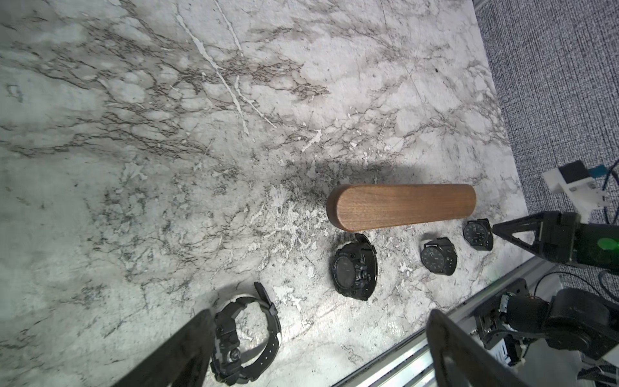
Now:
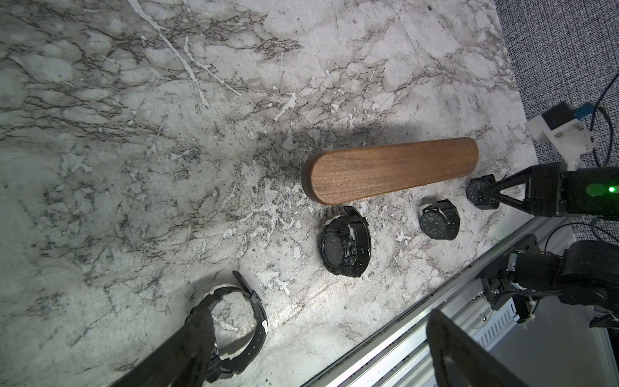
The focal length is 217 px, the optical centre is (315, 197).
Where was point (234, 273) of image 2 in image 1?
[255, 284]
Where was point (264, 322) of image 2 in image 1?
[278, 334]
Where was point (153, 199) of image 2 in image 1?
[193, 209]
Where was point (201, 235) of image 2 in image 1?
[229, 246]
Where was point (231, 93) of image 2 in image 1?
[269, 125]
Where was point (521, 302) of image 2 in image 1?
[511, 346]
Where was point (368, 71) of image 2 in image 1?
[383, 117]
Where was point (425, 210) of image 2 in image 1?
[426, 245]
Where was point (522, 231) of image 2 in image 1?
[513, 274]
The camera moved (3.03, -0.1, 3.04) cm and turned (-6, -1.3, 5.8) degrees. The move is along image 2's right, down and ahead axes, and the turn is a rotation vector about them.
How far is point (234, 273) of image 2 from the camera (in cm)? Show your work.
Match in image 1: (255, 284)
Lens distortion: small
With the camera's turn undone = (255, 284) rotated by (6, 1.3, -5.8) degrees = (270, 263)
Parallax in x = 270 - 234 = 36 px
Pixels from centre = 270 - 315 = -45 px
Depth = (focal length * move right - pixels from centre * move ahead) / parallax = (217 * 3.03 - (-45) * 3.04) / 36 = (657.51 - (-136.8)) / 36 = 794.31 / 36 = 22.1 cm
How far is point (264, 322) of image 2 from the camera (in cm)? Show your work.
Match in image 1: (278, 334)
Lens distortion: small, but non-square pixels can throw off triangulation
Depth by eye ~ 21.9 cm
